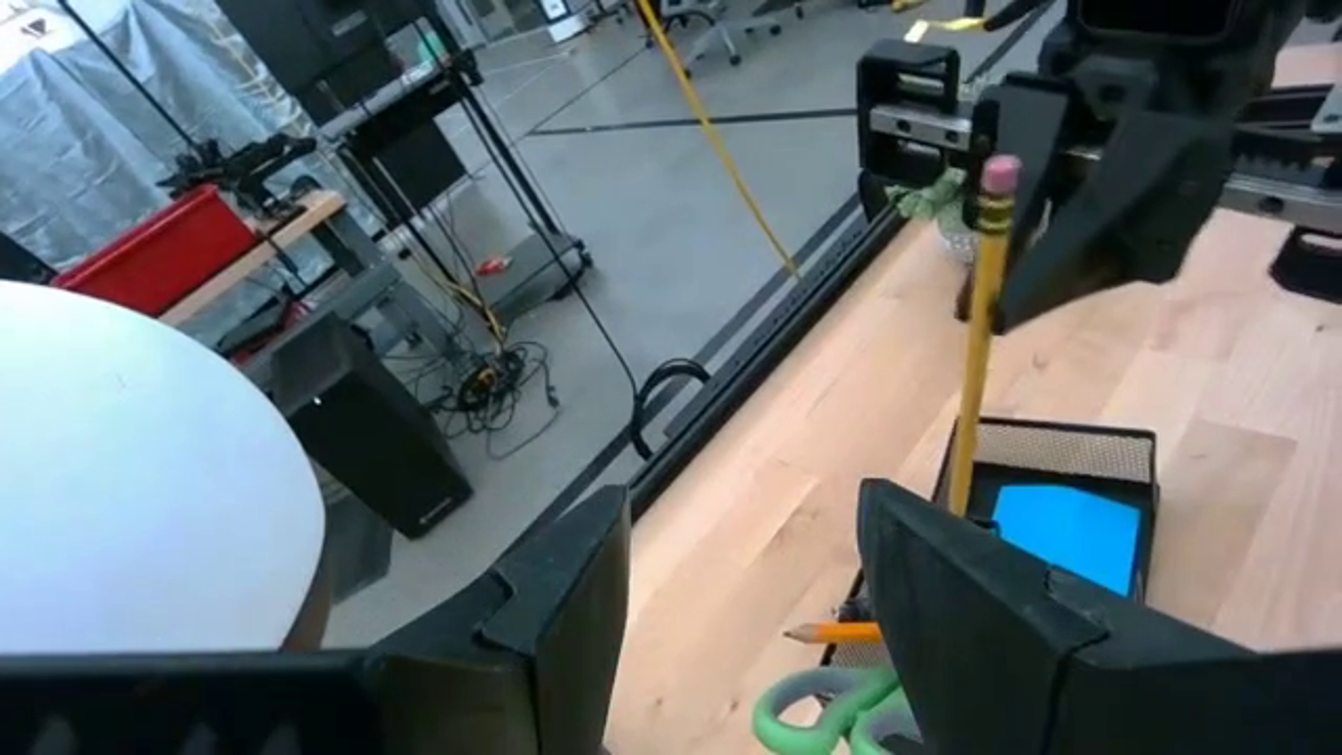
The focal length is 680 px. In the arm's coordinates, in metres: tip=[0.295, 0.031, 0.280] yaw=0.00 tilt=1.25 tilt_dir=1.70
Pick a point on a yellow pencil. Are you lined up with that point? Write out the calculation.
Yellow pencil: pixel (976, 353)
Going straight down, the gripper lands: below the picture
Error right in the picture ≈ 0.062 m
Error up in the picture ≈ 0.096 m
Picture right, in the arm's axes = (cos(yaw), sin(yaw)) = (cos(0.00), sin(0.00)) = (1.000, 0.000)
Picture up, in the arm's axes = (-sin(yaw), cos(yaw)) = (0.000, 1.000)
Move = error right · picture right + error up · picture up = 0.062 · (1.000, 0.000) + 0.096 · (0.000, 1.000) = (0.062, 0.096) m
Goal = tip + move = (0.295, 0.031) + (0.062, 0.096) = (0.357, 0.127) m
Length of the move = √(0.062² + 0.096²) = 0.114 m
Lined up (within 0.02 m)? 0.114 ≥ 0.02, so no
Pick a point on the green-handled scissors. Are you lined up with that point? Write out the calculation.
Green-handled scissors: pixel (869, 714)
Going straight down, the gripper lands: below the picture
Error right in the picture ≈ -0.004 m
Error up in the picture ≈ 0.038 m
Picture right, in the arm's axes = (cos(yaw), sin(yaw)) = (cos(0.00), sin(0.00)) = (1.000, 0.000)
Picture up, in the arm's axes = (-sin(yaw), cos(yaw)) = (0.000, 1.000)
Move = error right · picture right + error up · picture up = -0.004 · (1.000, 0.000) + 0.038 · (0.000, 1.000) = (-0.004, 0.038) m
Goal = tip + move = (0.295, 0.031) + (-0.004, 0.038) = (0.291, 0.069) m
Length of the move = √((-0.004)² + 0.038²) = 0.038 m
Lined up (within 0.02 m)? 0.038 ≥ 0.02, so no
